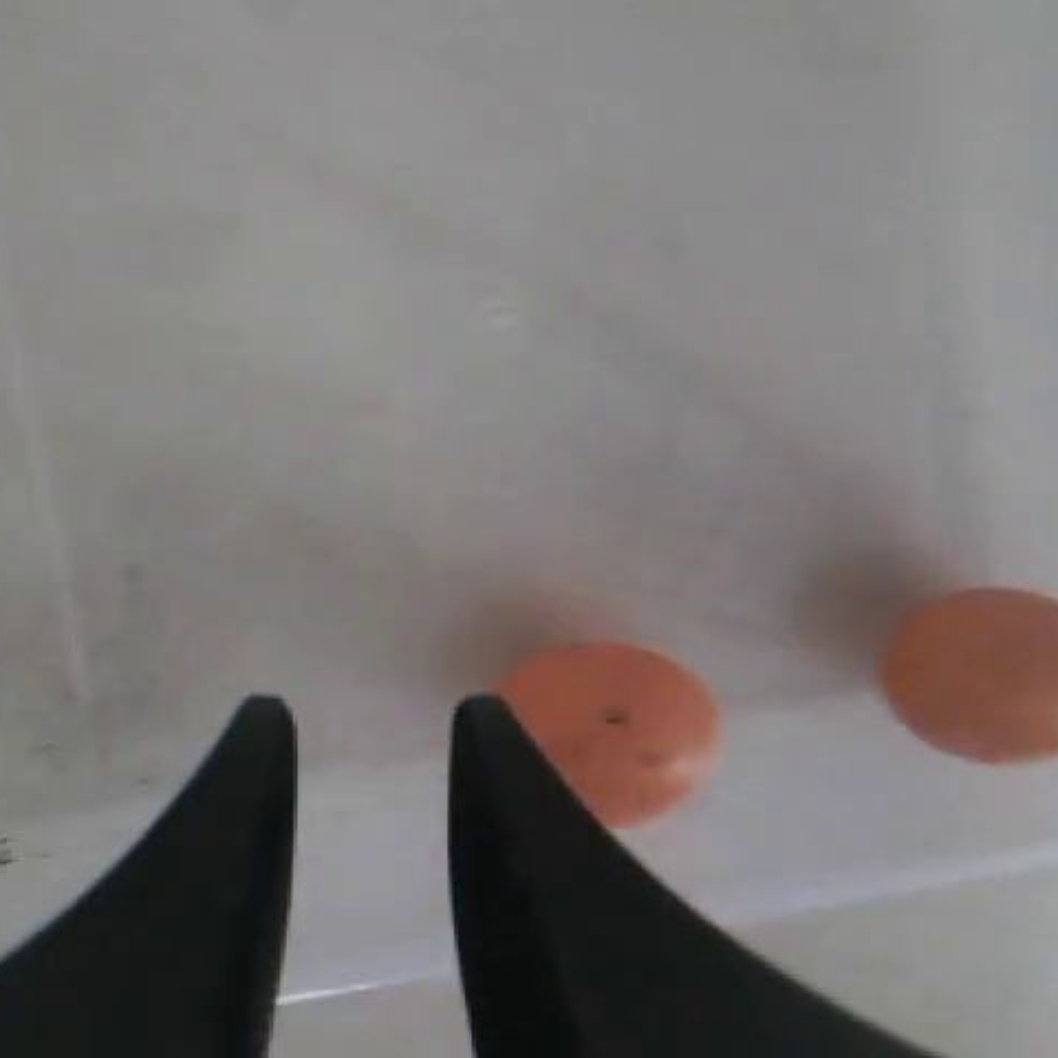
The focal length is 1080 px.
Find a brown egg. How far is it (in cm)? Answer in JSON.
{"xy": [990, 673], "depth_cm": 26.4}
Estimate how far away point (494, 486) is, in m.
0.278
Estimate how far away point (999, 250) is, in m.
0.296
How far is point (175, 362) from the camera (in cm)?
25.9
